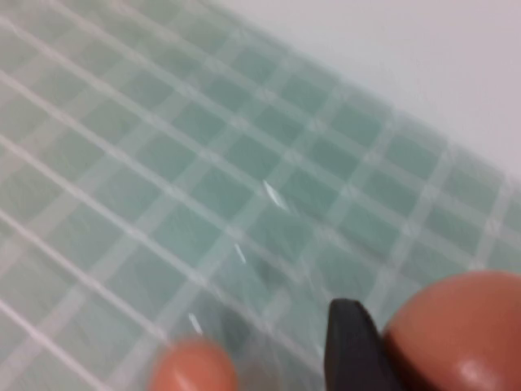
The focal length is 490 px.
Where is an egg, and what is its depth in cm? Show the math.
Position in the image: (196, 366)
Endpoints: (157, 364), (232, 364)
Apparent size = 232 - 157 = 75 px
Real size ~ 3.7 cm
Depth = focal length * real size / apparent size = 490 * 3.7 / 75 = 24.2 cm
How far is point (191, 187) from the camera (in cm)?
35.1
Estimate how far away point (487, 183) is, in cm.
39.8
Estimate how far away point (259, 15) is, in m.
0.450
